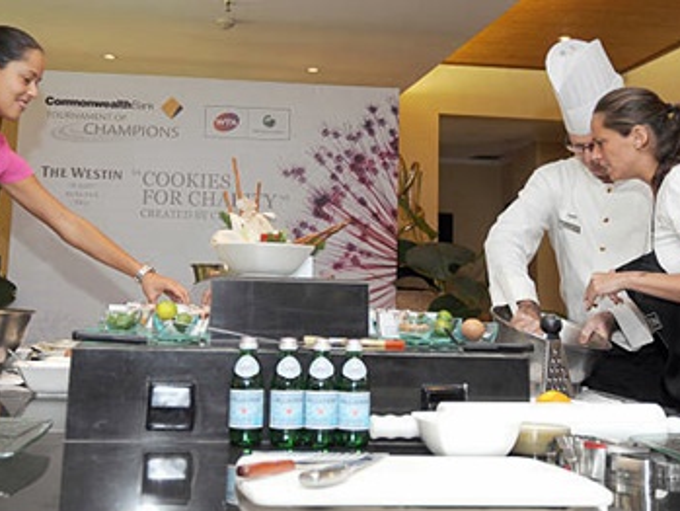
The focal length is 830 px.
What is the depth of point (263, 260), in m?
1.411
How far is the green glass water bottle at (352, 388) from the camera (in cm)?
108.5
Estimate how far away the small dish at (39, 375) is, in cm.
155.6
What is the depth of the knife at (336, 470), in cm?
81.3
